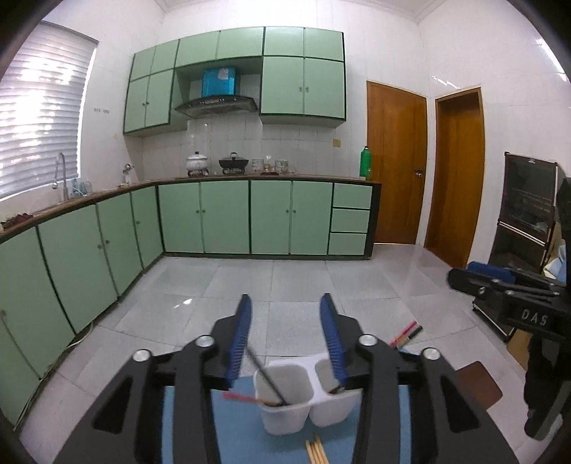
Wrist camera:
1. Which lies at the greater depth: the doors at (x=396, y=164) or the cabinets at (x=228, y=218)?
doors
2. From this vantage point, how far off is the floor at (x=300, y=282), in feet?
6
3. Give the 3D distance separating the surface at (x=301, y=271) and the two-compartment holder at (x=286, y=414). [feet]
5
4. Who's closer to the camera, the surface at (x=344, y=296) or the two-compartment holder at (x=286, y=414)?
two-compartment holder at (x=286, y=414)
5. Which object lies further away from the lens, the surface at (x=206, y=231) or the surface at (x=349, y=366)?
surface at (x=206, y=231)
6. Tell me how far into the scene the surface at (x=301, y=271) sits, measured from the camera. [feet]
6
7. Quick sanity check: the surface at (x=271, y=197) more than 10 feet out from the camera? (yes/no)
no
